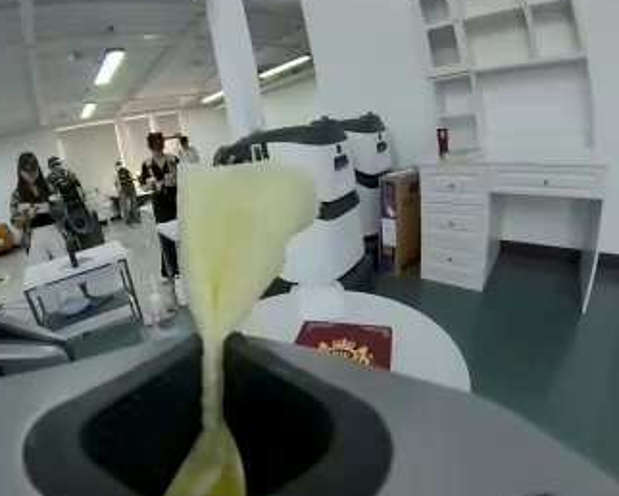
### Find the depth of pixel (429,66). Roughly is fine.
about 1.7 m

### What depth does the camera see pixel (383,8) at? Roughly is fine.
about 1.8 m

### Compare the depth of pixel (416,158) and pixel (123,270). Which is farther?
pixel (416,158)

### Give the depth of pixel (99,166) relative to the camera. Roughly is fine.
about 4.4 m

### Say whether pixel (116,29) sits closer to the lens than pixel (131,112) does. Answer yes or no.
yes

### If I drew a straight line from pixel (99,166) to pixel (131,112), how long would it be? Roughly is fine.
about 1.3 m

